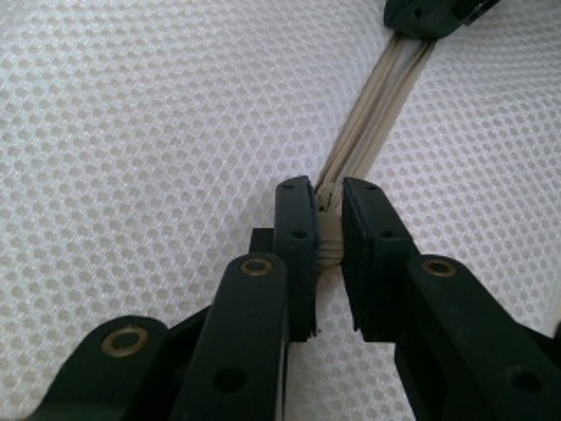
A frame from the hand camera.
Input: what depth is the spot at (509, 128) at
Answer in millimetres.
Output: 135 millimetres
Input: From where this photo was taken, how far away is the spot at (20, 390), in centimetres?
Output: 9.7 centimetres
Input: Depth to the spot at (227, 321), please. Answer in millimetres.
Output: 59 millimetres
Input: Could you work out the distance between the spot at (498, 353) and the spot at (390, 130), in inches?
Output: 3.5 inches
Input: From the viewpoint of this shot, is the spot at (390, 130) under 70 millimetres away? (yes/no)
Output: no
